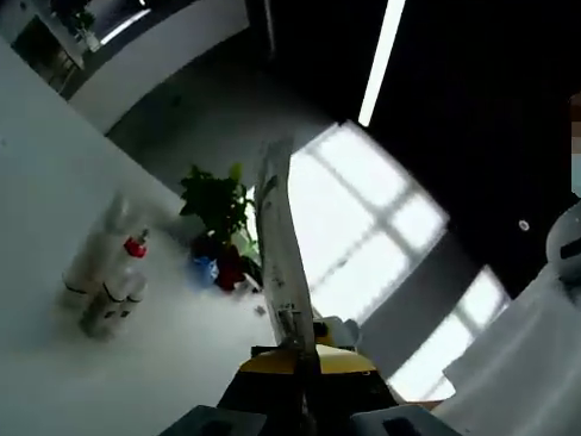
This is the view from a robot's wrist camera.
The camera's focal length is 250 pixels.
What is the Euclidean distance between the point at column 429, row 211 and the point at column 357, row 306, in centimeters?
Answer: 130.9
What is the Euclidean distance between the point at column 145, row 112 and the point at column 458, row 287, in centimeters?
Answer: 435.5
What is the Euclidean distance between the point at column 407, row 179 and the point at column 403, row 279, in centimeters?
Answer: 110.8
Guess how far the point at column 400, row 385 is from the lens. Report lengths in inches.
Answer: 76.3
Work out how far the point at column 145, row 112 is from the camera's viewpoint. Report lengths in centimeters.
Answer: 273.6
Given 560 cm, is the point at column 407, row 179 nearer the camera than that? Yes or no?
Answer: Yes.
